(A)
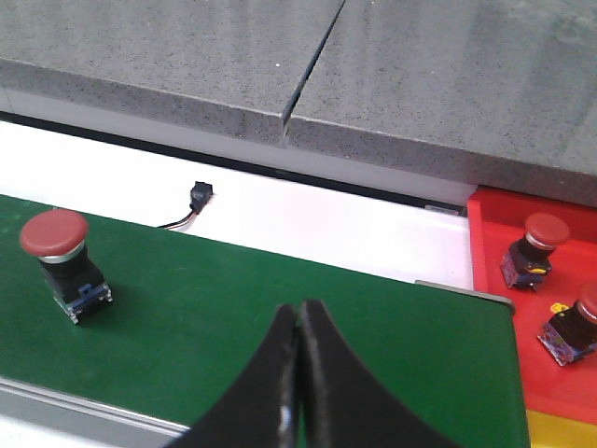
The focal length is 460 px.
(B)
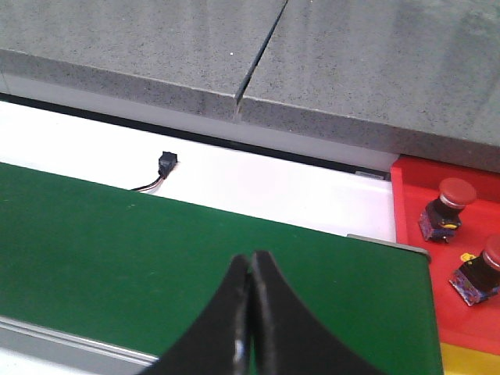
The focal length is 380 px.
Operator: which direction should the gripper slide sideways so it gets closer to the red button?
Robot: Right.
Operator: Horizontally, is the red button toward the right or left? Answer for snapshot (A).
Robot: Left.
